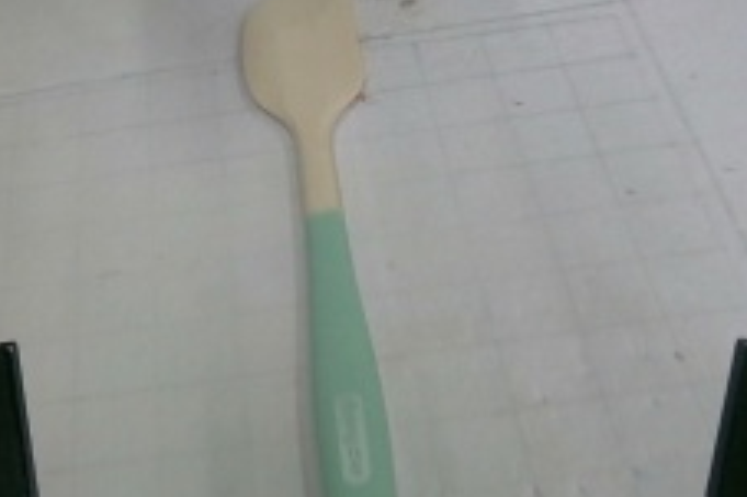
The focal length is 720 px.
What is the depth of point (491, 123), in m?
0.234
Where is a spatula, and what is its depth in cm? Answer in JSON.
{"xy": [304, 67], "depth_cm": 25.1}
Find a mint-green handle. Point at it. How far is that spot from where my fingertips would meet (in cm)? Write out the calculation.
Where the fingertips would meet: at (350, 379), depth ≈ 11.2 cm
Mint-green handle: at (347, 399), depth ≈ 19.4 cm
Forward = object depth - fingertip depth = 19.4 - 11.2 = 8.2 cm
Right of the fingertips ≈ 0.6 cm
Down from the fingertips ≈ 1.0 cm
Distance = √(forward² + right² + down²) = √(8.2² + 0.6² + 1.0²) = 8.3 cm
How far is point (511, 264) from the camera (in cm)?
21.0
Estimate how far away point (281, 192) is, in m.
0.229
